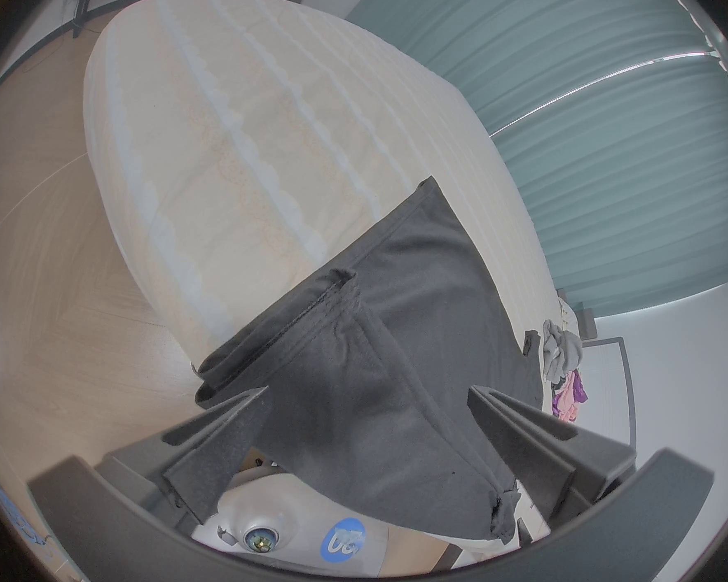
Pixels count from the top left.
What's the distance to the spot at pixel (x=464, y=431) from the camera position?
[a] 0.20 m [b] 0.48 m [c] 0.13 m [d] 0.31 m
[a] 0.20 m
Find the depth of the spot at pixel (x=204, y=210).
[a] 0.10 m [b] 0.05 m
[a] 0.10 m
Estimate the camera's range to the spot at pixel (x=494, y=333).
[a] 0.55 m [b] 2.08 m [c] 1.07 m [d] 0.28 m
[d] 0.28 m
